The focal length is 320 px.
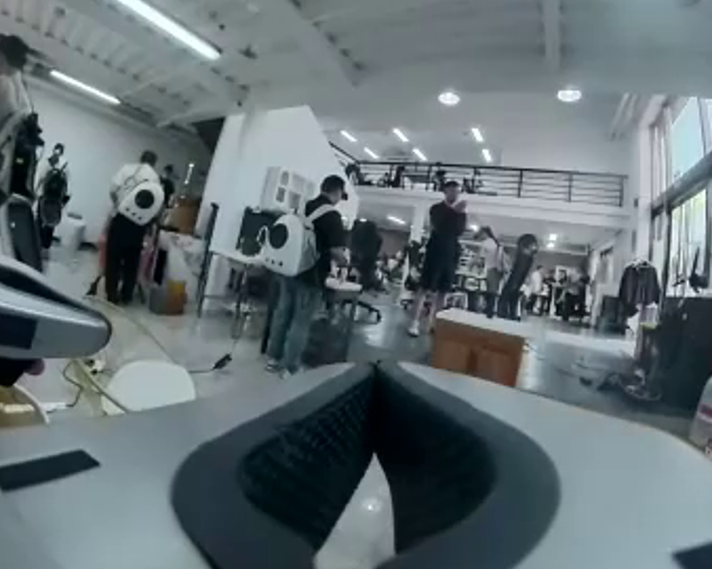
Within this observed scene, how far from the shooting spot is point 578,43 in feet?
5.394

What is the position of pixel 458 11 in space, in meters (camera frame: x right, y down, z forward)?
(0.742, -1.956, 1.702)

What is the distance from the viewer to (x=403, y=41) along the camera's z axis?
2210 millimetres

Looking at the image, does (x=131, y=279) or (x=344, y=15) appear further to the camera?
(x=131, y=279)

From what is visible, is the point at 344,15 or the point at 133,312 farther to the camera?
the point at 133,312

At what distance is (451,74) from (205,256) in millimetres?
3447

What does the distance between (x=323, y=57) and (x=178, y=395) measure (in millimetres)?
2883

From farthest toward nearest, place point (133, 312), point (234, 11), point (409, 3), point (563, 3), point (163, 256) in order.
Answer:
point (163, 256) > point (133, 312) > point (234, 11) > point (409, 3) > point (563, 3)

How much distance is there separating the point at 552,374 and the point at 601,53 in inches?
111.21

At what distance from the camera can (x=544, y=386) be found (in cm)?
236.5

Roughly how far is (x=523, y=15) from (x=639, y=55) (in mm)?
1039

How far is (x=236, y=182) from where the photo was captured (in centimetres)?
383.9

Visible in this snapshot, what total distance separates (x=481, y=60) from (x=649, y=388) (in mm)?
3079

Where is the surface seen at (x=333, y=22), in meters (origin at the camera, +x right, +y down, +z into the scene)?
(-0.227, -2.182, 2.108)

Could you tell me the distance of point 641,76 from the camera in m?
1.535

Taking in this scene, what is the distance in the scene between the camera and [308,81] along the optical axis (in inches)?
125.41

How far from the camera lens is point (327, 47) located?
2.388m

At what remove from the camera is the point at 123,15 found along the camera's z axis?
2.201 m

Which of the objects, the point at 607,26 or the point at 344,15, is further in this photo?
the point at 344,15

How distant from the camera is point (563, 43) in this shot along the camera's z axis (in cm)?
170.6

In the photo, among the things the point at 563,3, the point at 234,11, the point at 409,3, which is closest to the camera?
the point at 563,3

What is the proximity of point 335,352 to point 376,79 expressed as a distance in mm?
2707

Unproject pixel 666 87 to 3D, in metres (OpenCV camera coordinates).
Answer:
(2.365, -1.336, 1.457)
